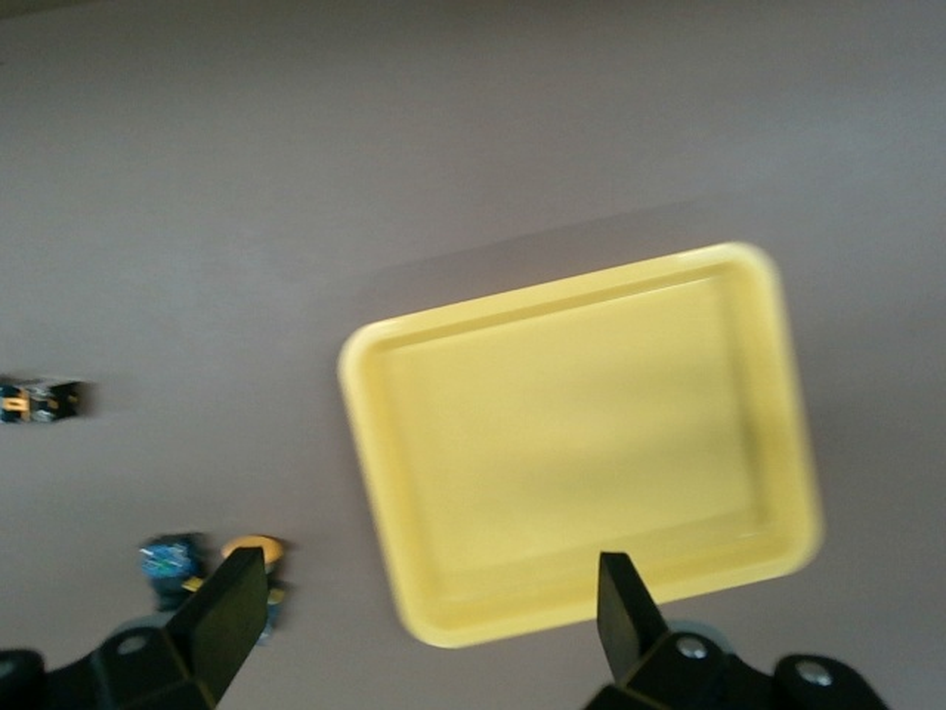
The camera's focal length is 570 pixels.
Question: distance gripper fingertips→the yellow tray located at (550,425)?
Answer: The yellow tray lies roughly 12.0 inches from the fingertips.

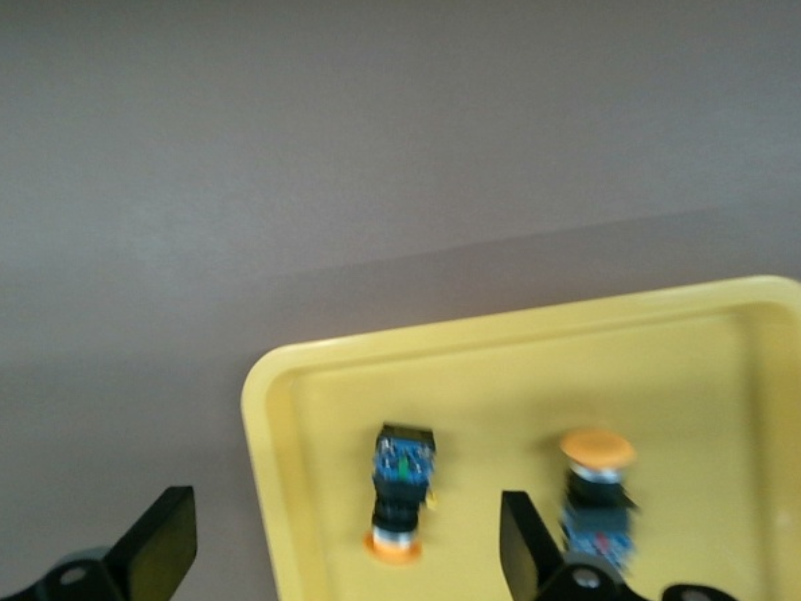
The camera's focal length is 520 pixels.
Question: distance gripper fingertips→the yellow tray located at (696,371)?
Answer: The yellow tray lies roughly 9.8 inches from the fingertips.

